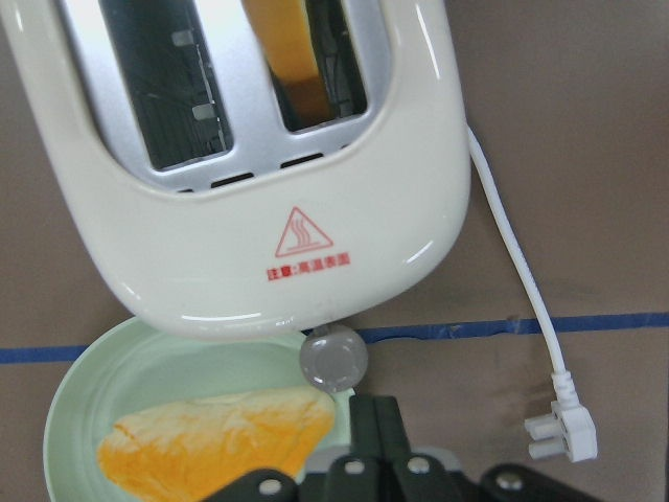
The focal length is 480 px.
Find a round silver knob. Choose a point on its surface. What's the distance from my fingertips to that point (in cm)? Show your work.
Where the fingertips would meet: at (373, 429), depth ≈ 16.0 cm
Round silver knob: at (331, 362), depth ≈ 17.0 cm
Ahead = object depth − fingertip depth = 17.0 − 16.0 = 1.0 cm
Right of the fingertips ≈ -1.4 cm
Down from the fingertips ≈ -2.0 cm
Distance = √(ahead² + right² + down²) = √(1.0² + (-1.4)² + (-2.0)²) = 2.6 cm
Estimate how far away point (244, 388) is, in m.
0.304
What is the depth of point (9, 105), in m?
0.292
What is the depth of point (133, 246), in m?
0.145
